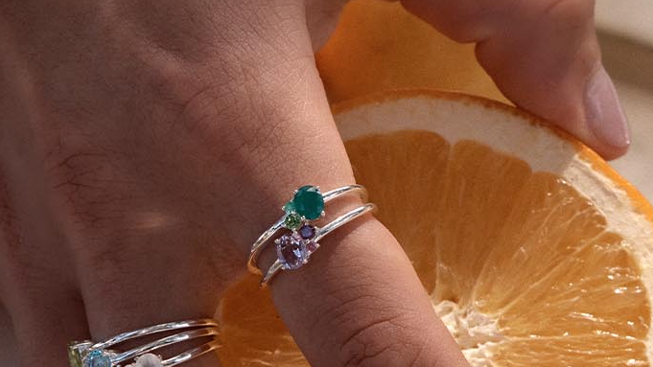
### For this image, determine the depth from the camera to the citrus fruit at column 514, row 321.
0.304 metres

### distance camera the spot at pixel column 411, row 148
0.313 metres

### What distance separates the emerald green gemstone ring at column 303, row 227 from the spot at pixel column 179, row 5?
0.042 metres

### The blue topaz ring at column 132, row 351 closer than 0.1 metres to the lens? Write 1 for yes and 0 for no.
0

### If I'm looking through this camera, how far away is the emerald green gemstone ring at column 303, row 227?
0.284 metres

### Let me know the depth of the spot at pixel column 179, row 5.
0.304 metres

